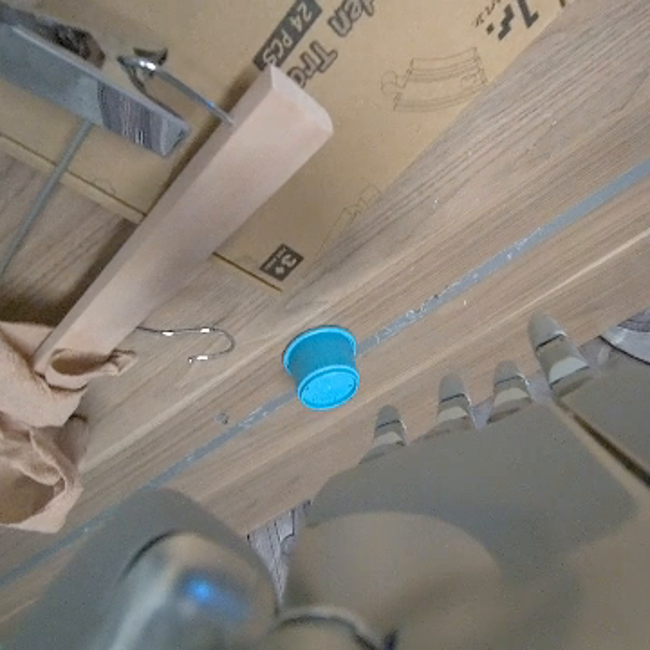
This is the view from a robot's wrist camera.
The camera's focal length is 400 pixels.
[request] Set the gripper width for the blue cup: how wide is it? Round it.
[reply] 6 centimetres.
[request] If I'm looking through this camera, how far away is the package? Round it.
[reply] 18 centimetres.
[request] How far is the package at pixel column 394, row 62 from the blue cup at pixel column 322, row 351? Round it.
[reply] 24 centimetres.
